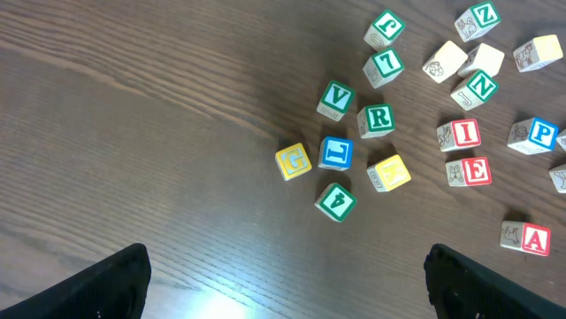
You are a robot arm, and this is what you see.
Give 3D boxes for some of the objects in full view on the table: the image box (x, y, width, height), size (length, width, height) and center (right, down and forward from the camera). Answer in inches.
plain wooden block: [500, 221, 52, 35]; [1.3, 1.2, 1.2]; [10.4, 3.4, 12.3] in
plain wooden block: [367, 155, 44, 37]; [1.3, 1.2, 1.2]; [4.5, 0.7, 12.4] in
plain wooden block: [446, 157, 46, 30]; [1.3, 1.1, 1.2]; [8.1, 0.6, 12.6] in
plain wooden block: [357, 105, 38, 33]; [1.3, 1.3, 1.2]; [4.1, -1.6, 12.8] in
plain wooden block: [317, 80, 39, 41]; [1.3, 1.2, 1.2]; [2.3, -2.5, 12.8] in
plain wooden block: [437, 119, 44, 33]; [1.2, 1.2, 1.2]; [7.8, -1.0, 12.8] in
plain wooden block: [507, 118, 52, 37]; [1.5, 1.4, 1.2]; [11.3, -1.0, 13.0] in
plain wooden block: [363, 48, 41, 41]; [1.3, 1.3, 1.2]; [4.6, -4.1, 13.2] in
plain wooden block: [450, 70, 49, 41]; [1.3, 1.3, 1.2]; [8.8, -3.2, 13.2] in
plain wooden block: [422, 41, 46, 42]; [1.3, 1.2, 1.2]; [7.5, -4.5, 13.3] in
plain wooden block: [457, 43, 48, 35]; [1.3, 1.2, 1.2]; [9.2, -4.4, 13.4] in
plain wooden block: [363, 10, 42, 41]; [1.3, 1.3, 1.2]; [4.7, -5.9, 13.4] in

